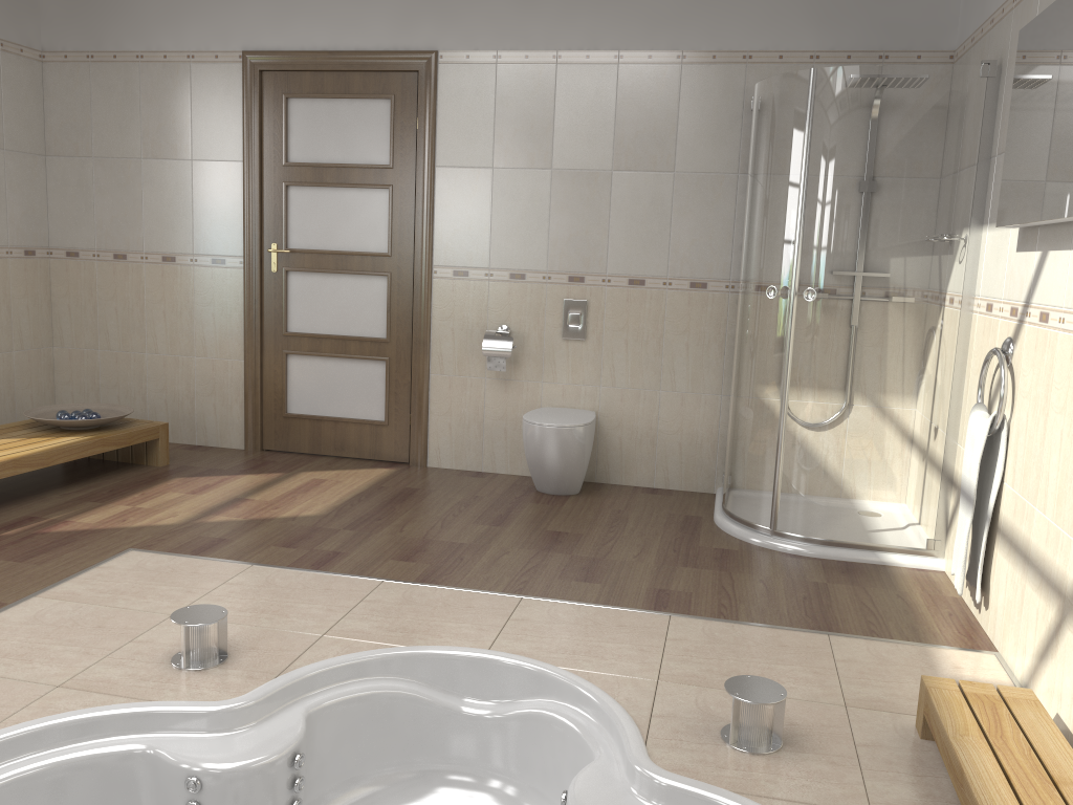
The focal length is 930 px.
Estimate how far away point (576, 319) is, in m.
4.694
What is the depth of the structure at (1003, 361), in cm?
303.2
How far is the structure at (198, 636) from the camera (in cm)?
257.6
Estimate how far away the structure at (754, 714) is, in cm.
227.5
